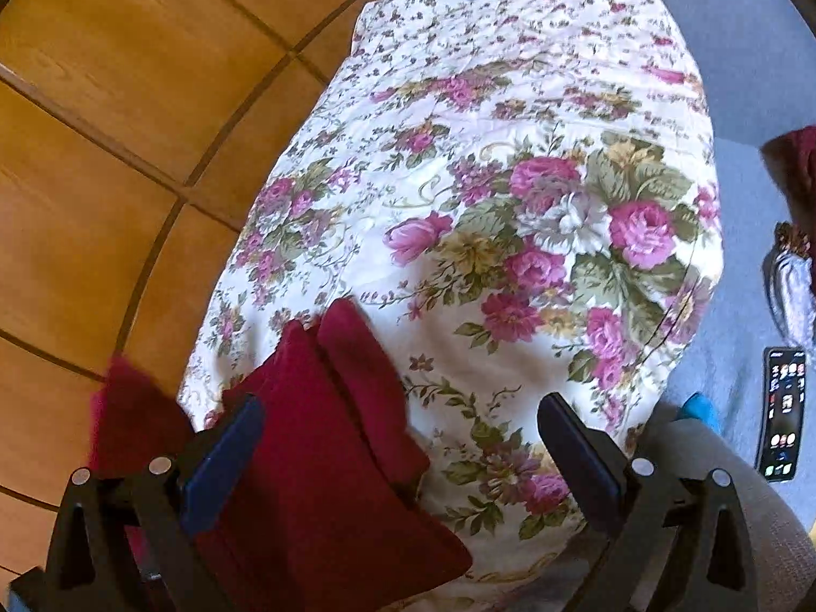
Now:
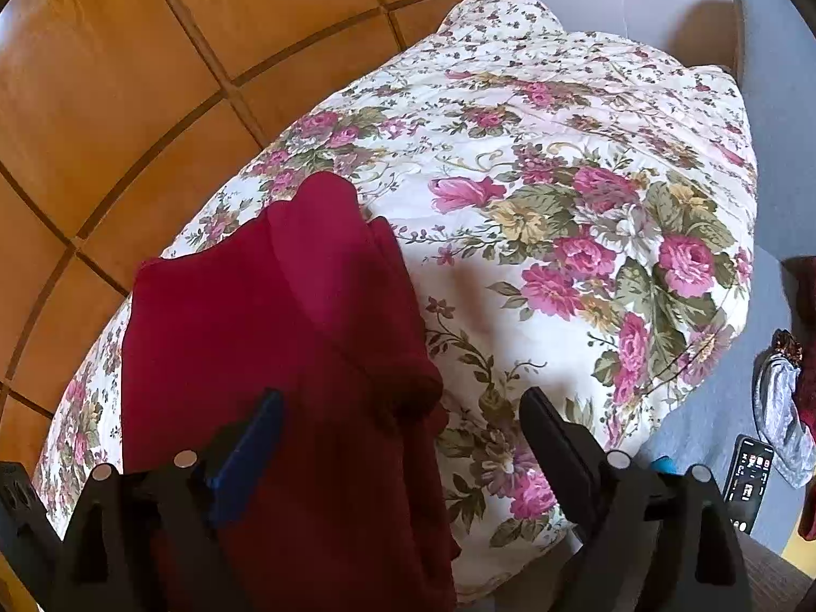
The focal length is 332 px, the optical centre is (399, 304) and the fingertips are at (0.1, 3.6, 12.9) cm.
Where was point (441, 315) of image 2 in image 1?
[423, 370]
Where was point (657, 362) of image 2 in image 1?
[642, 333]
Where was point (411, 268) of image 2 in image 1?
[389, 333]
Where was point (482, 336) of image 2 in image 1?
[460, 378]
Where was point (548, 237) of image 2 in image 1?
[498, 260]
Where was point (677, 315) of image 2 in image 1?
[646, 287]
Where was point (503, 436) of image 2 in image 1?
[499, 457]
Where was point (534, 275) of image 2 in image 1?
[492, 306]
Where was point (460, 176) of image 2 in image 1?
[409, 218]
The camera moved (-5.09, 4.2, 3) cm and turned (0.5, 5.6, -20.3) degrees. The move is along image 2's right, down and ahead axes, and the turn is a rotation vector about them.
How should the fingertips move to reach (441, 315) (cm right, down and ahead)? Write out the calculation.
In image 1: (423, 370)
Lens distortion: small
With the camera's turn undone = (423, 370) rotated by (-0.5, -5.6, 20.3) degrees = (366, 372)
Disparity in x = 366 − 441 = -75 px
Pixels from centre = 366 − 399 = -33 px
Depth = (focal length × move right − pixels from centre × move ahead) ÷ disparity = (332 × (-5.09) − (-33) × 3) ÷ (-75) = (-1689.88 − (-99)) ÷ (-75) = -1590.88 ÷ (-75) = 21.2 cm
Right of the camera = (x − centre x) × depth ÷ focal length = (441 − 399) × 21.2 ÷ 332 = 2.7 cm
Down from the camera = (y − centre y) × depth ÷ focal length = (315 − 304) × 21.2 ÷ 332 = 0.7 cm
Offset = (right, down, depth) − fingertips = (2.7, 0.7, 21.2) − (0.1, 3.6, 12.9) = (2.6, -2.9, 8.3) cm
Between the fingers? no
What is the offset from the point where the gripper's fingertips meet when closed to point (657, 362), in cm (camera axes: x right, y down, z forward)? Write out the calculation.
In image 1: (642, 333)
Lens distortion: too large to triangulate
Depth ≈ 20.1 cm
Right of the camera ≈ 20.4 cm
Down from the camera ≈ 4.6 cm
Offset = (right, down, depth) − fingertips = (20.4, 4.6, 20.1) − (0.1, 3.6, 12.9) = (20.3, 1.0, 7.2) cm
Between the fingers? no
